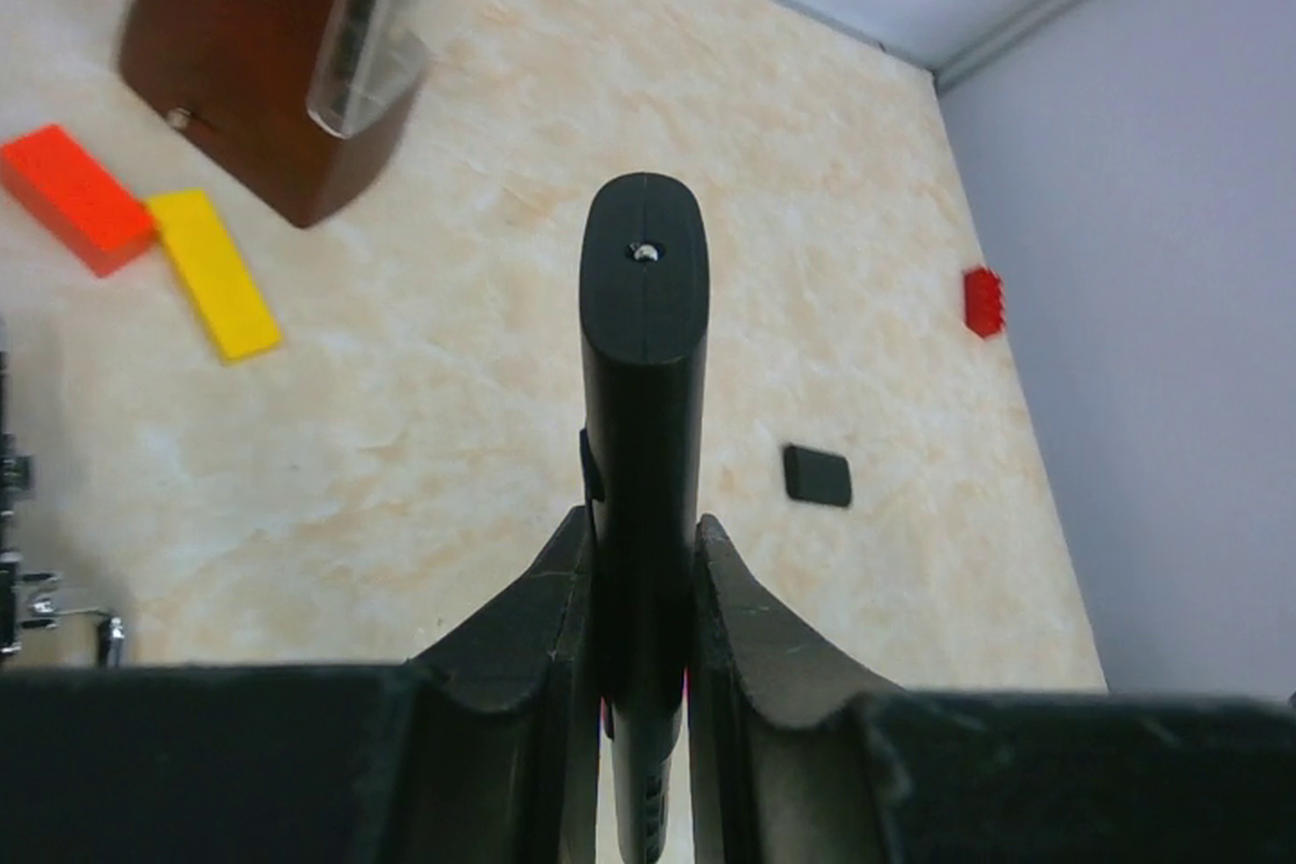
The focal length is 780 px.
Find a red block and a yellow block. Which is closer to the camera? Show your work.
Red block: at (54, 179), depth ≈ 29.2 cm
Yellow block: at (198, 242), depth ≈ 32.8 cm
Depths: 29.2 < 32.8
Answer: red block
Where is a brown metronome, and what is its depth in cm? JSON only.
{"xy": [278, 80], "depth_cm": 30.9}
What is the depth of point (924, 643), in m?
0.570
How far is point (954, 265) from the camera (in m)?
0.755
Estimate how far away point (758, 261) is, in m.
0.574
